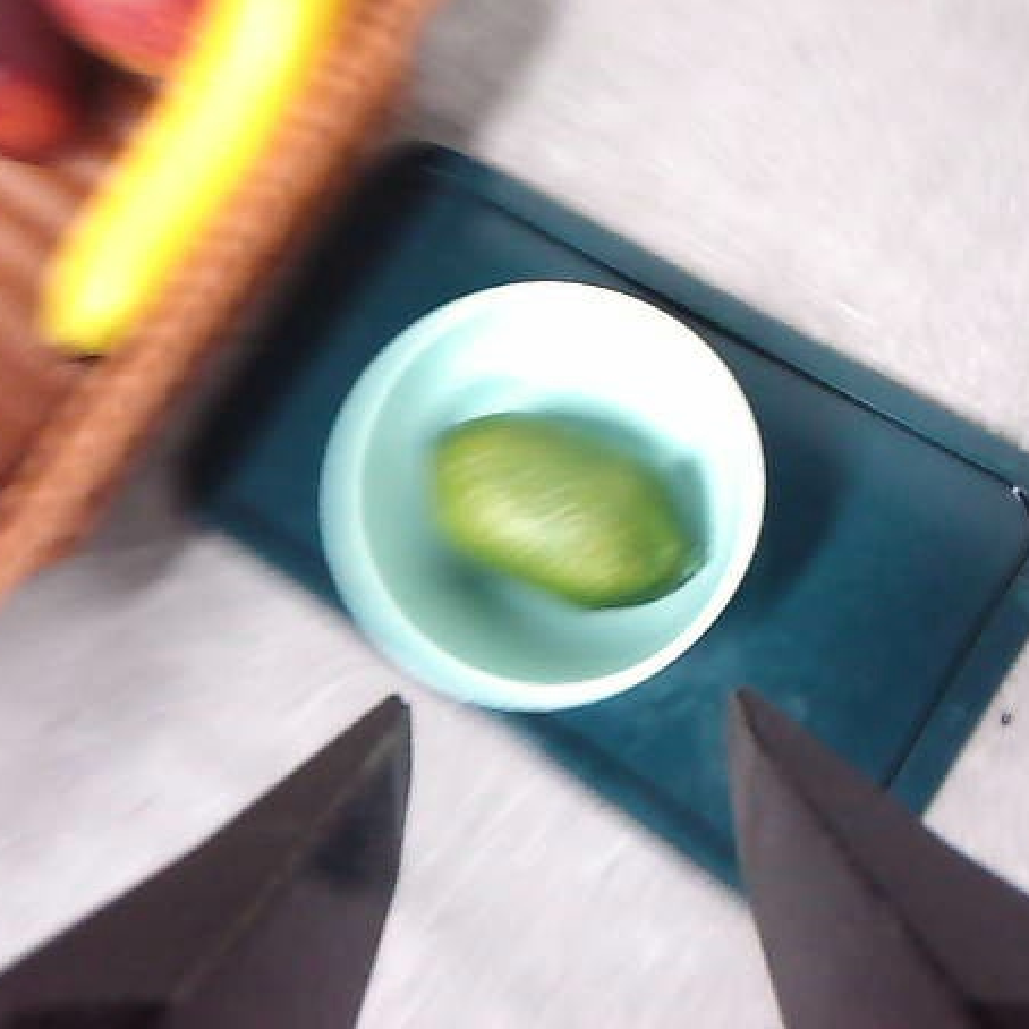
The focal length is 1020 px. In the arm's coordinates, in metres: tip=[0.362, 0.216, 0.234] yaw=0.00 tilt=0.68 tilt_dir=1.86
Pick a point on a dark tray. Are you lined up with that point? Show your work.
Dark tray: at (907, 599)
Where the gripper would land if it went straight down: (705, 754)
Gap right in the picture ~ 0.062 m
Gap up in the picture ~ 0.046 m
Picture right, in the arm's axes = (cos(yaw), sin(yaw)) = (cos(0.00), sin(0.00)) = (1.000, 0.000)
Picture up, in the arm's axes = (-sin(yaw), cos(yaw)) = (0.000, 1.000)
Move = gap right * picture right + gap up * picture up = 0.062 * (1.000, 0.000) + 0.046 * (0.000, 1.000) = (0.062, 0.046) m
Target = tip + move = (0.362, 0.216) + (0.062, 0.046) = (0.424, 0.262) m
Distance to move = sqrt(0.062**2 + 0.046**2) = 0.077 m
Lined up (within 0.02 m)? 0.077 >= 0.02, so no
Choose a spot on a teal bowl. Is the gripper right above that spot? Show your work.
Teal bowl: at (502, 647)
Where the gripper would land if it went straight down: (705, 754)
Gap right in the picture ~ -0.056 m
Gap up in the picture ~ 0.029 m
Picture right, in the arm's axes = (cos(yaw), sin(yaw)) = (cos(0.00), sin(0.00)) = (1.000, 0.000)
Picture up, in the arm's axes = (-sin(yaw), cos(yaw)) = (0.000, 1.000)
Move = gap right * picture right + gap up * picture up = -0.056 * (1.000, 0.000) + 0.029 * (0.000, 1.000) = (-0.056, 0.029) m
Target = tip + move = (0.362, 0.216) + (-0.056, 0.029) = (0.306, 0.245) m
Distance to move = sqrt((-0.056)**2 + 0.029**2) = 0.063 m
Lined up (within 0.02 m)? 0.063 >= 0.02, so no
